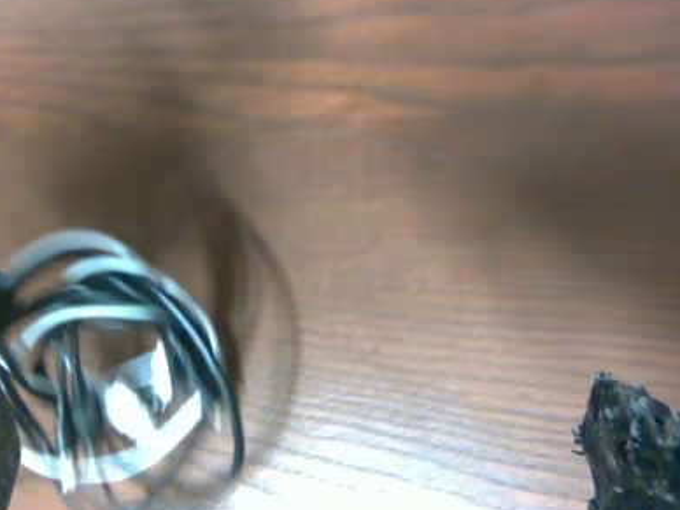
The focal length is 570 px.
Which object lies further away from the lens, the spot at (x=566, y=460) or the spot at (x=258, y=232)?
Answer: The spot at (x=258, y=232)
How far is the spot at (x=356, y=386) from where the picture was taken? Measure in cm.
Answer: 23.7 cm
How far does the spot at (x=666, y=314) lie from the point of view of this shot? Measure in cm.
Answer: 20.9 cm
